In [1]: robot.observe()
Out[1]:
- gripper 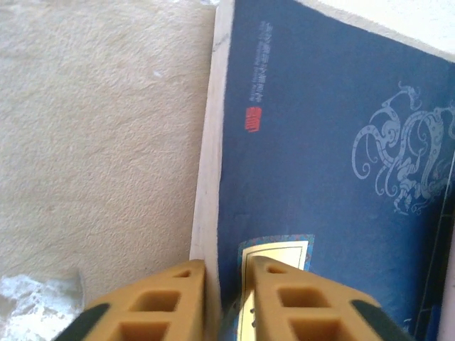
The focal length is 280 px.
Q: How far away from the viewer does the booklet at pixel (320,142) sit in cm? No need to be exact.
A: 10 centimetres
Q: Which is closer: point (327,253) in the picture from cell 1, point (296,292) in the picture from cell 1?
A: point (296,292) in the picture from cell 1
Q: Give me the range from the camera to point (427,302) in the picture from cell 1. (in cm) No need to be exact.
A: 15 centimetres
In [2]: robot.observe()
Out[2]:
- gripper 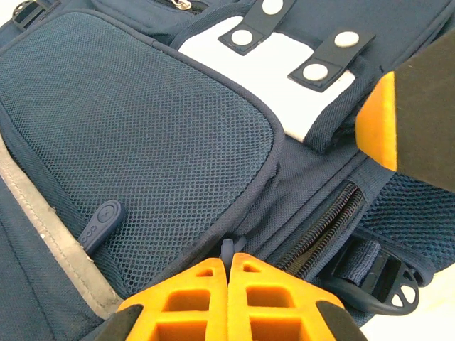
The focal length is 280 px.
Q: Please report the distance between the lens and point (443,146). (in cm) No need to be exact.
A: 7 centimetres
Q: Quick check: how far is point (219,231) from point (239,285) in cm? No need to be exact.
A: 4 centimetres
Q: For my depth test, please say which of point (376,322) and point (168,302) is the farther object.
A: point (376,322)
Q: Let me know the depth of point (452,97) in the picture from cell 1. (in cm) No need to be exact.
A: 13 centimetres
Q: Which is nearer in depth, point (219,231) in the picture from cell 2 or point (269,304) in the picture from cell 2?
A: point (269,304) in the picture from cell 2
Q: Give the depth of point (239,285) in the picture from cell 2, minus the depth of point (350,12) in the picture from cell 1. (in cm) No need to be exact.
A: -3 centimetres
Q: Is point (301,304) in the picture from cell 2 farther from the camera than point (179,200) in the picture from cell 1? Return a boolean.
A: false
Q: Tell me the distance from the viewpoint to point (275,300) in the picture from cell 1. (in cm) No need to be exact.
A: 6 centimetres
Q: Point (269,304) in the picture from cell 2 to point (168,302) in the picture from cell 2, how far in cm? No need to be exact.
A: 3 centimetres
